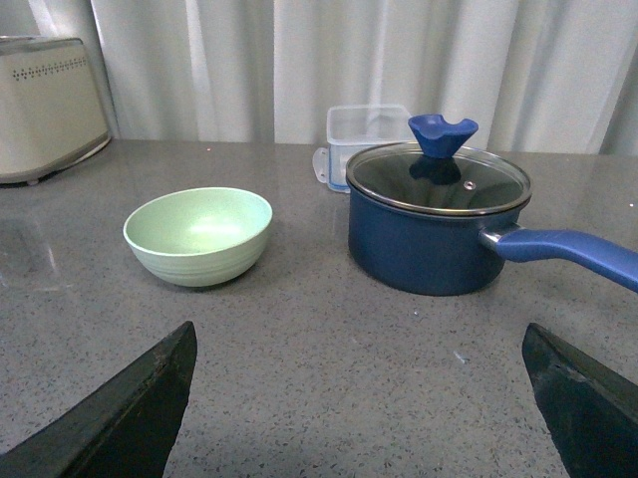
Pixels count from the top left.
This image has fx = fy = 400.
- In image terms, is the green bowl seen at (202, 236) left of the end effector?
- yes
- how far forward must the claw go to be level with the green bowl seen at (202, 236)
- 29.6 cm or so.
